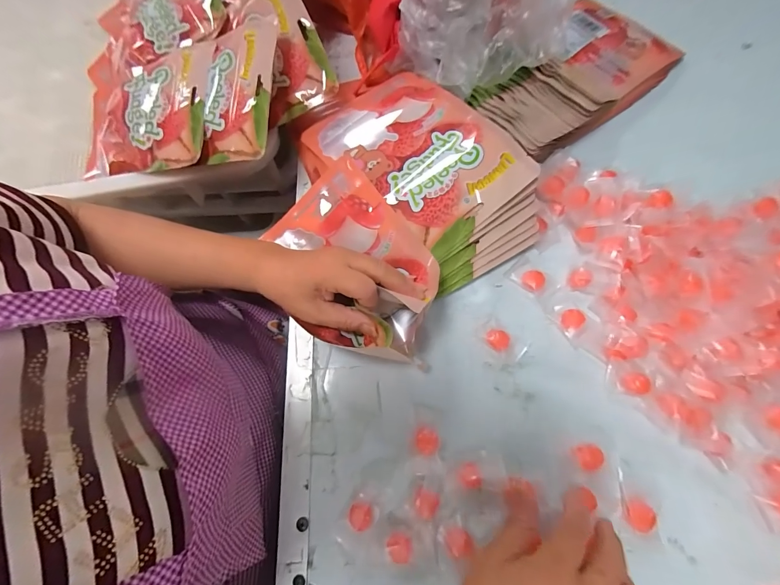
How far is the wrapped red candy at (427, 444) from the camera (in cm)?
30.8
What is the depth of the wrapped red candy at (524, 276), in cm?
36.3
